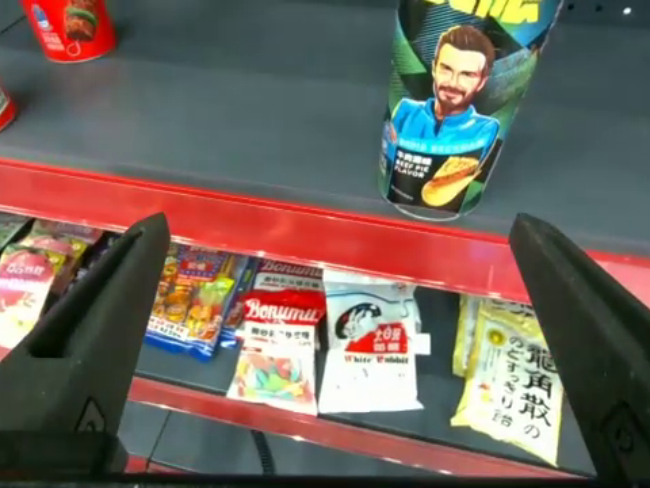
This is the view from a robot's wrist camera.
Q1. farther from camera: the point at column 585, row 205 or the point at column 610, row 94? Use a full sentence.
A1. Depth comparison of the point at column 585, row 205 and the point at column 610, row 94: the farther is the point at column 610, row 94.

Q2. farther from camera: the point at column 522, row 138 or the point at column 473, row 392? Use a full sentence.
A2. Depth comparison of the point at column 522, row 138 and the point at column 473, row 392: the farther is the point at column 473, row 392.

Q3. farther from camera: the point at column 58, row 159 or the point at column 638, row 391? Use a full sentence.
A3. Depth comparison of the point at column 58, row 159 and the point at column 638, row 391: the farther is the point at column 58, row 159.

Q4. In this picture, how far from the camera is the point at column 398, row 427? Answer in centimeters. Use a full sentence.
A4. The camera is separated from the point at column 398, row 427 by 59.7 cm.

